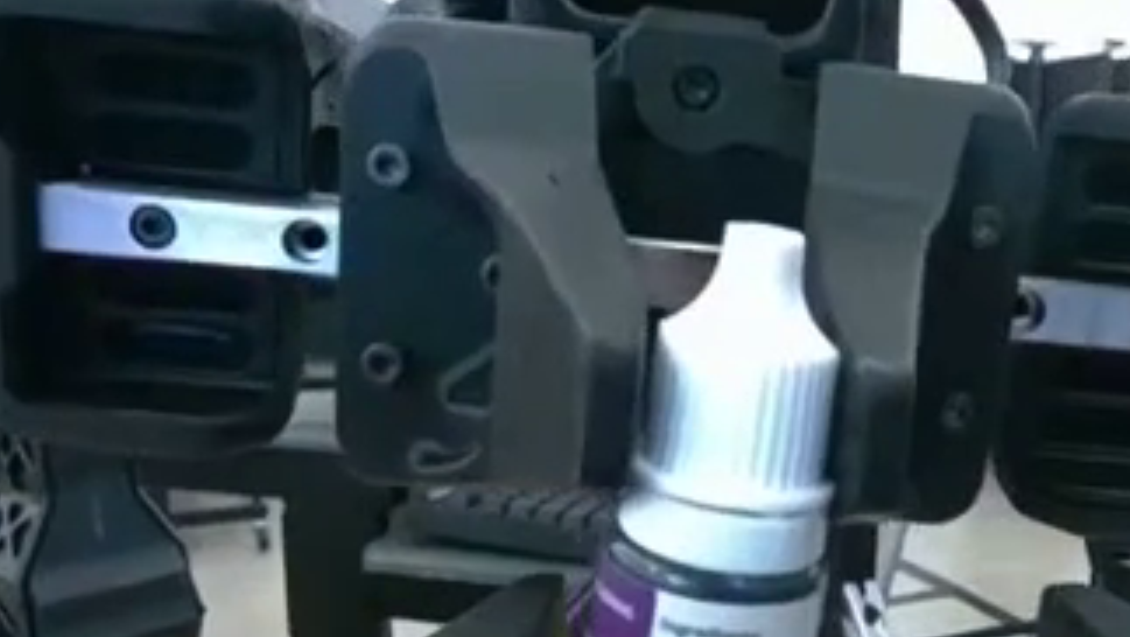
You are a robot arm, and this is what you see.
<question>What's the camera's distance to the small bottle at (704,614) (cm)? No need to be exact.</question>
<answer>8 cm</answer>
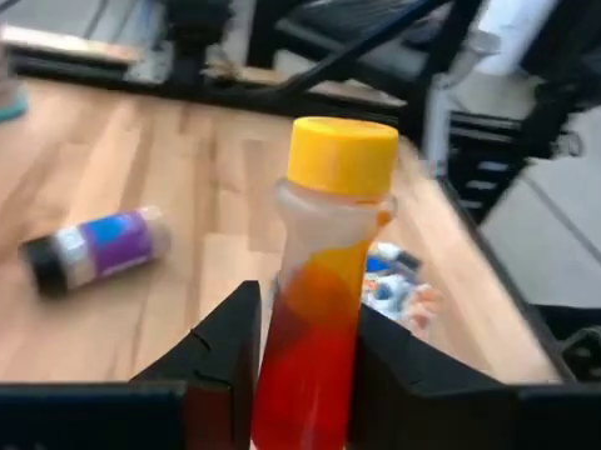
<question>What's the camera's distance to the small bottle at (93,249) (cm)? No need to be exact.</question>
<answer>31 cm</answer>
